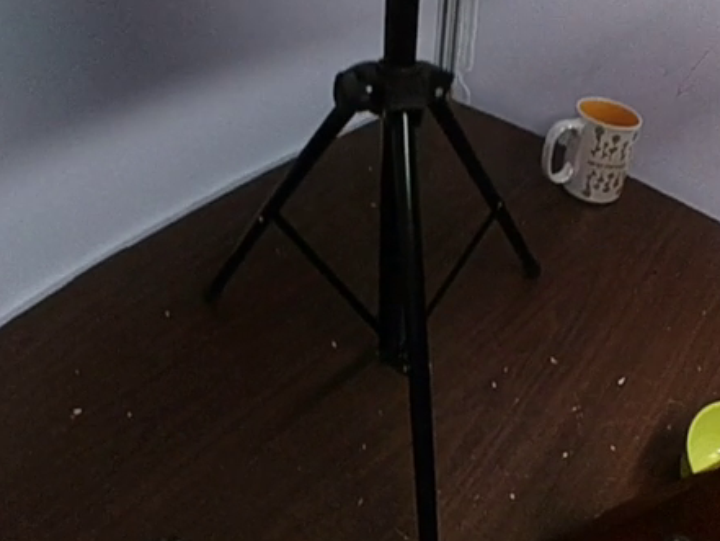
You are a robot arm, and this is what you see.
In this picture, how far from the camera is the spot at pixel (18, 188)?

Roughly 0.515 metres from the viewpoint.

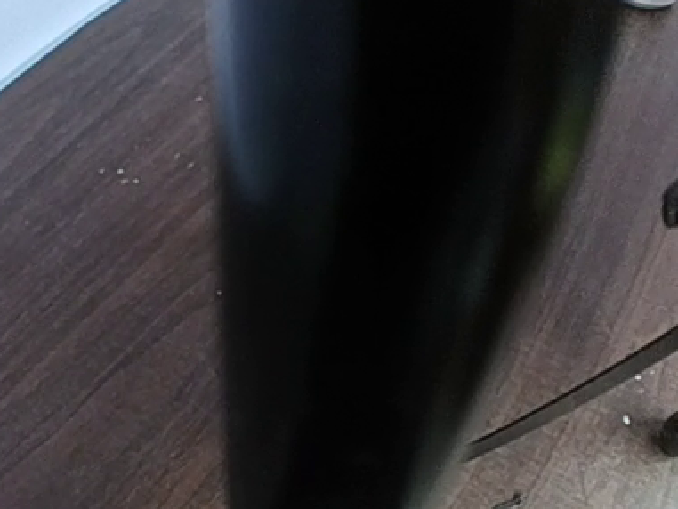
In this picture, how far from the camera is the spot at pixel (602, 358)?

Roughly 0.251 metres from the viewpoint.

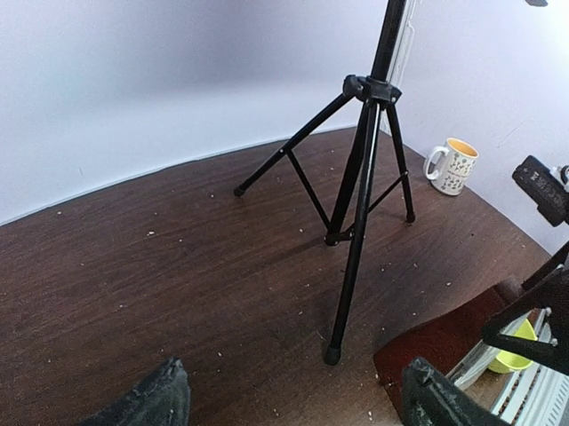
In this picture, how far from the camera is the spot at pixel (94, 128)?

Roughly 0.465 metres from the viewpoint.

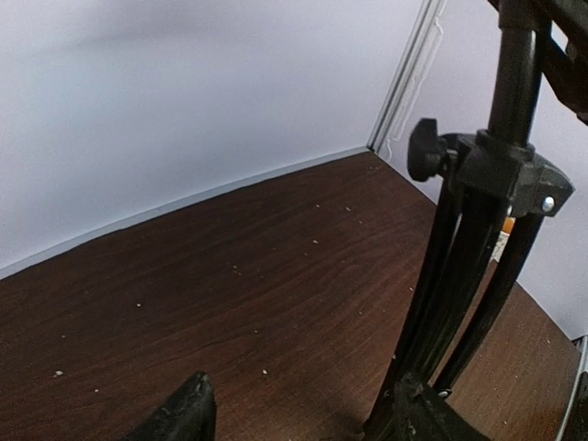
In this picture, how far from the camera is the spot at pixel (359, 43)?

Roughly 0.513 metres from the viewpoint.

